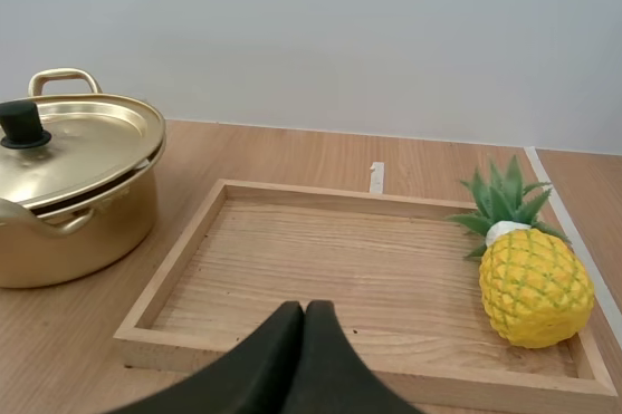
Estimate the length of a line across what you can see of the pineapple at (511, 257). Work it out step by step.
Actual size ≈ 5.3 cm
Edge pixels: (479, 271), (564, 236)
Apparent size = √((564 − 479)² + (271 − 236)²) = 92 px
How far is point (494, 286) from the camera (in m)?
0.239
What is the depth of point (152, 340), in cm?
22.8
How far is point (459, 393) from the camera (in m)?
0.223
